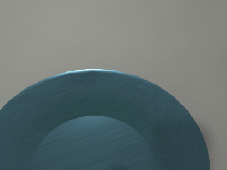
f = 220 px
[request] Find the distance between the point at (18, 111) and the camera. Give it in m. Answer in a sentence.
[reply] The point at (18, 111) lies at roughly 0.186 m from the camera.
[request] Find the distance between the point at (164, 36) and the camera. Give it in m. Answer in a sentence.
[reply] The point at (164, 36) lies at roughly 0.208 m from the camera.
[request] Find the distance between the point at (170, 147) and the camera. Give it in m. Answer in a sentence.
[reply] The point at (170, 147) lies at roughly 0.219 m from the camera.
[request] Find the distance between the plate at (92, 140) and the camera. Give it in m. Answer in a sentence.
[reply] The plate at (92, 140) lies at roughly 0.215 m from the camera.
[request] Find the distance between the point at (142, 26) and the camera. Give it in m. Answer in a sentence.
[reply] The point at (142, 26) lies at roughly 0.204 m from the camera.
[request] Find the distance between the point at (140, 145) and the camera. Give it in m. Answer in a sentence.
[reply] The point at (140, 145) lies at roughly 0.222 m from the camera.
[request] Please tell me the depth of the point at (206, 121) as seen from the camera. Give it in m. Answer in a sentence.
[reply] From the viewpoint of this photo, the point at (206, 121) is 0.230 m away.
